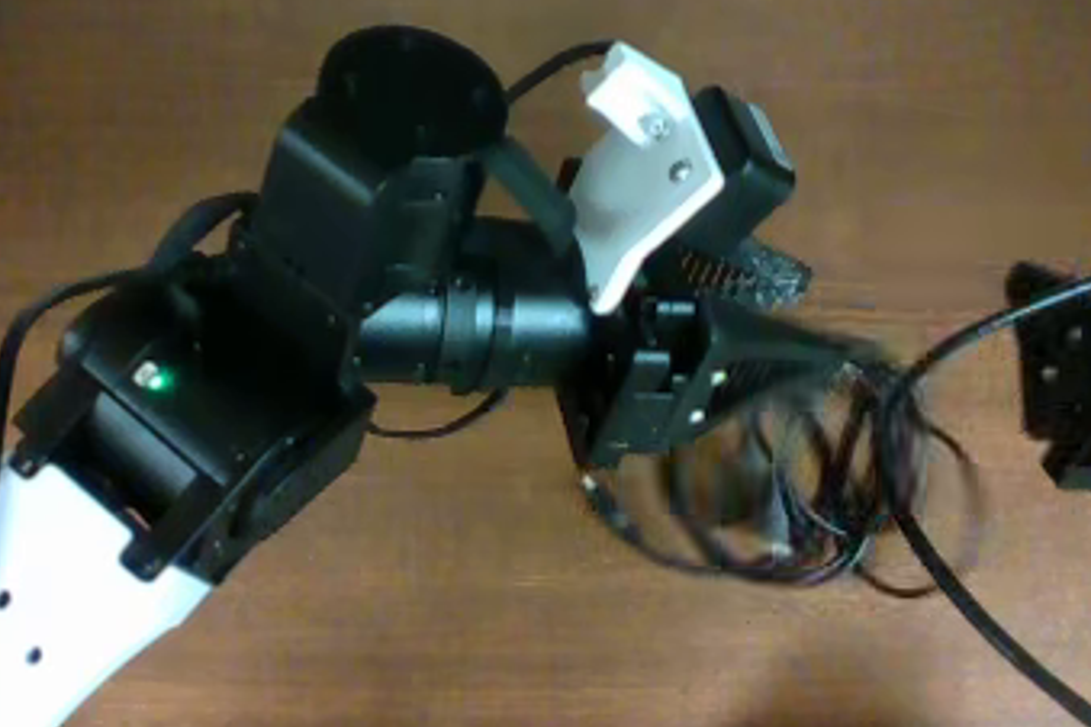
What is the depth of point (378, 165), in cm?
40.2
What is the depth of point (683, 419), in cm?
51.9
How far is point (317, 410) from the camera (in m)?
0.435
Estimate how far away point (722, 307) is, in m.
0.493
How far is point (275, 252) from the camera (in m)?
0.437
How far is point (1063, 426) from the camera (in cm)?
59.2
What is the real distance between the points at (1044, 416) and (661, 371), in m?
0.204
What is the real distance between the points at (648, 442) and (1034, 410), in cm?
18.1
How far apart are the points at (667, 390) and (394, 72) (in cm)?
14.8
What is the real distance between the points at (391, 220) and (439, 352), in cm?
7.3
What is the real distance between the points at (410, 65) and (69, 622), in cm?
18.5
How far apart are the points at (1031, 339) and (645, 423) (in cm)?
20.7
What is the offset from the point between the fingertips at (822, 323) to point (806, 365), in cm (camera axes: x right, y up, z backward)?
-1.0, -1.4, 1.8
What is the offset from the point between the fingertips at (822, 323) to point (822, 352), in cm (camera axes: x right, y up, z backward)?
-0.6, -0.9, 2.5
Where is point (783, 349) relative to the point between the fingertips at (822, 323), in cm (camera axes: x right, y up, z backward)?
-2.2, -0.8, 3.6
